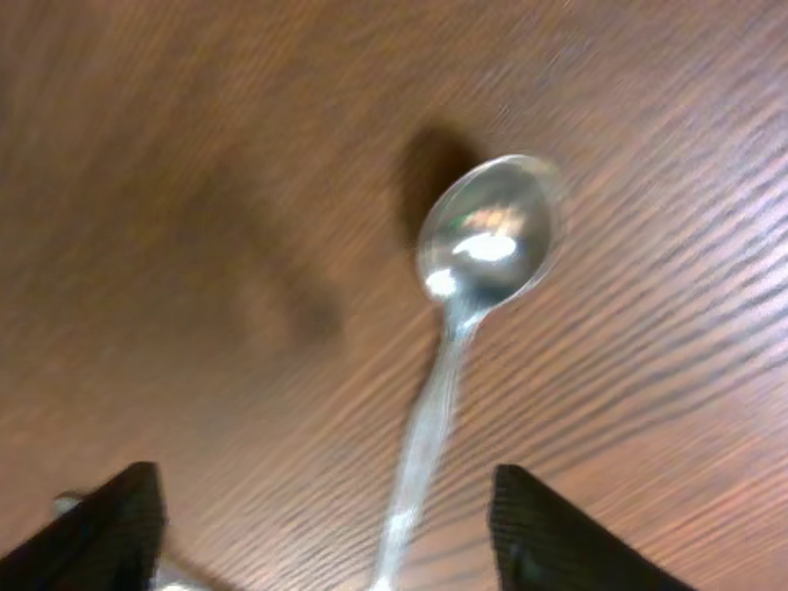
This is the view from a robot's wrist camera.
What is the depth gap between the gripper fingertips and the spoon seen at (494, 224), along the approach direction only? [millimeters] About 45 millimeters
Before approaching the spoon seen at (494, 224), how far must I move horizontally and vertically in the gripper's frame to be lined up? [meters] 0.039 meters to the right, 0.035 meters up
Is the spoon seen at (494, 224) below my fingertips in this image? No
